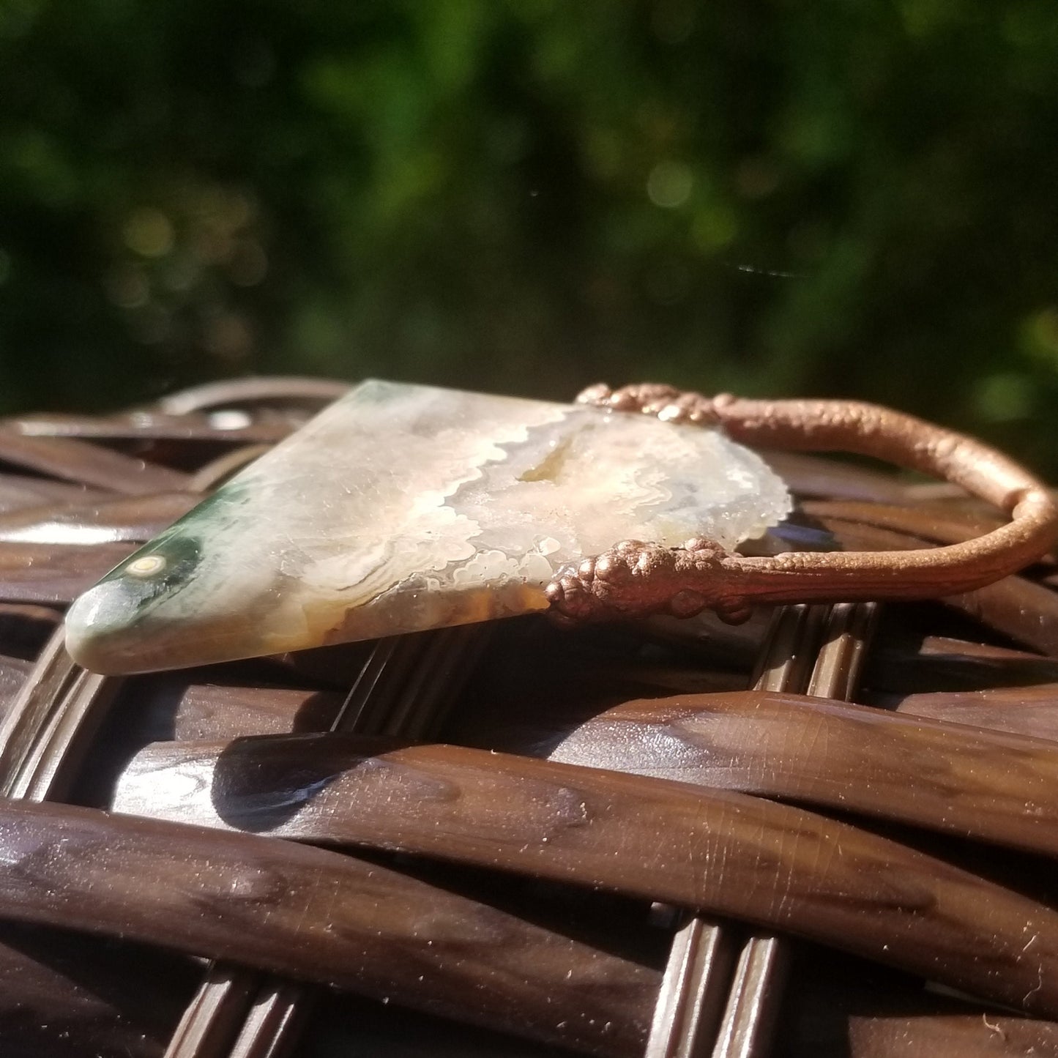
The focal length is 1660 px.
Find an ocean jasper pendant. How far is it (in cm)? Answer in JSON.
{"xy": [411, 523], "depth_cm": 10.2}
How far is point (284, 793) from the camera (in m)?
0.093
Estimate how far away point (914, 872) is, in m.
0.089
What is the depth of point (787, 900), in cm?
8.8
